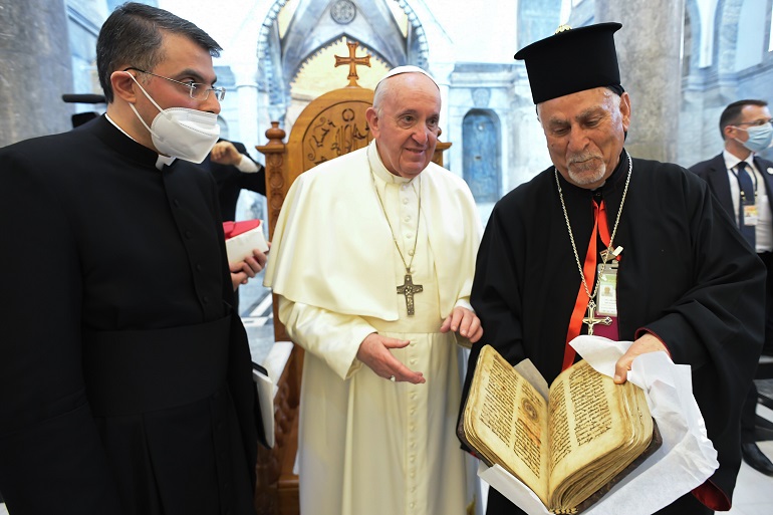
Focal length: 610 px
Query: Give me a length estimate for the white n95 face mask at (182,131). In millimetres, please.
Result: 158 millimetres or so.
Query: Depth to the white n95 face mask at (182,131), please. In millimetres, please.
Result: Roughly 1023 millimetres.
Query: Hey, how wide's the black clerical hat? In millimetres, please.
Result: I'd say 160 millimetres.
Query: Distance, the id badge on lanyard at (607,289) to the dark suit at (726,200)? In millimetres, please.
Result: roughly 1901 millimetres
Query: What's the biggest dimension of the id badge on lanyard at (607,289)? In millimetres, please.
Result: It measures roughly 99 millimetres.
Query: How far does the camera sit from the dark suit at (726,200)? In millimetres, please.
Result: 2681 millimetres, roughly.
